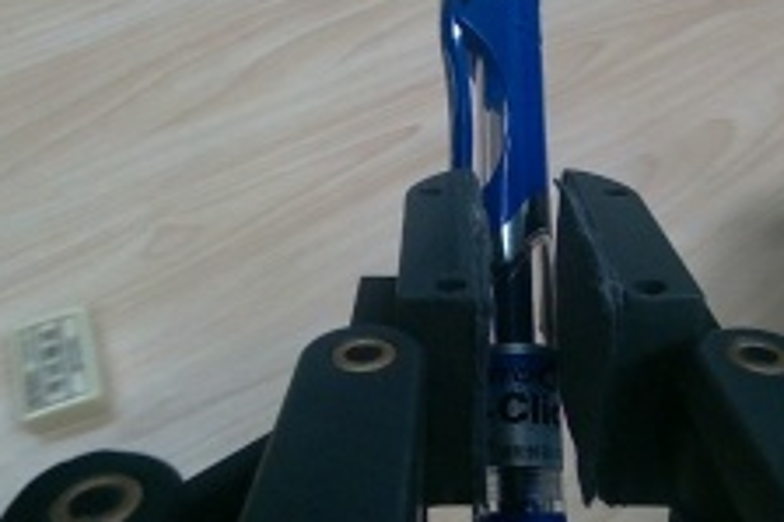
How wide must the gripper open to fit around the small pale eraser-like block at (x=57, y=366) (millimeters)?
25
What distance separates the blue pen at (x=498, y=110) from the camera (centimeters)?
12
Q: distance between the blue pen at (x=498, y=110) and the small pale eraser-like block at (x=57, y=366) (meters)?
0.17
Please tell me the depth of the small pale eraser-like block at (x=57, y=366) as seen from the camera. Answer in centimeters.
22
